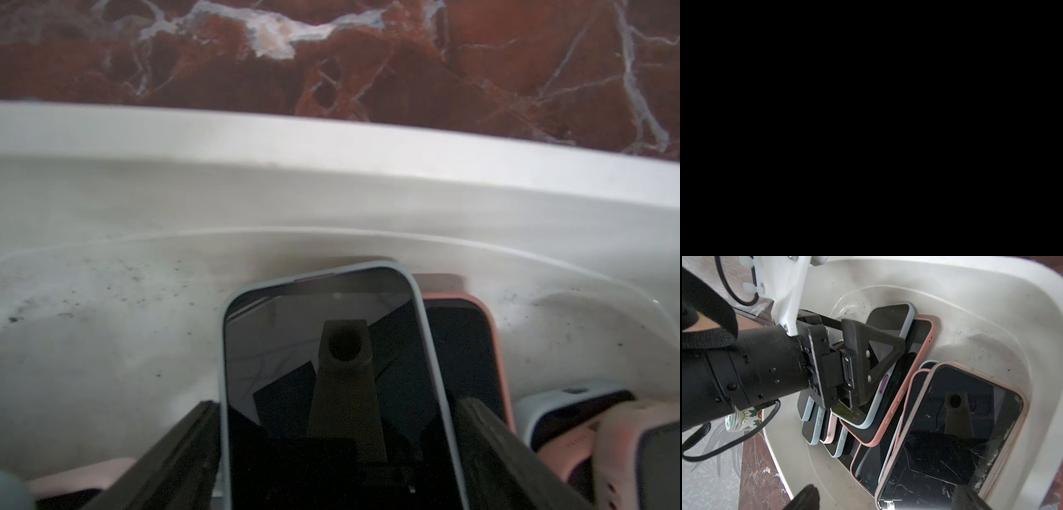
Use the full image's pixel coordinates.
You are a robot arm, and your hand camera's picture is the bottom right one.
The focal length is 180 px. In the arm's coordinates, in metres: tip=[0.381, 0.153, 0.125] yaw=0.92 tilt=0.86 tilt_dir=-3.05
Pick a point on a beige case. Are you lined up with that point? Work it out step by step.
Beige case: pixel (952, 437)
Going straight down, the gripper lands at: (941, 462)
Gap right in the image ≈ 0.009 m
Gap up in the image ≈ 0.021 m
Image right, in the arm's axes = (cos(yaw), sin(yaw)) = (cos(0.92), sin(0.92)) = (0.606, 0.796)
Image up, in the arm's axes = (-sin(yaw), cos(yaw)) = (-0.796, 0.606)
Move = gap right × image right + gap up × image up = 0.009 × (0.606, 0.796) + 0.021 × (-0.796, 0.606) = (-0.011, 0.020) m
Goal = tip + move = (0.381, 0.153) + (-0.011, 0.020) = (0.370, 0.173) m
Length of the move = √((-0.011)² + 0.020²) = 0.023 m
Lined up (within 0.02 m)? 0.023 ≥ 0.02, so no
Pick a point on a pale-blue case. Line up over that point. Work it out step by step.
Pale-blue case: pixel (890, 315)
Going straight down, the gripper lands at: (941, 462)
Gap right in the image ≈ -0.060 m
Gap up in the image ≈ 0.152 m
Image right, in the arm's axes = (cos(yaw), sin(yaw)) = (cos(0.92), sin(0.92)) = (0.606, 0.796)
Image up, in the arm's axes = (-sin(yaw), cos(yaw)) = (-0.796, 0.606)
Move = gap right × image right + gap up × image up = -0.060 × (0.606, 0.796) + 0.152 × (-0.796, 0.606) = (-0.157, 0.044) m
Goal = tip + move = (0.381, 0.153) + (-0.157, 0.044) = (0.224, 0.197) m
Length of the move = √((-0.157)² + 0.044²) = 0.163 m
Lined up before the move (within 0.02 m)? 0.163 ≥ 0.02, so no
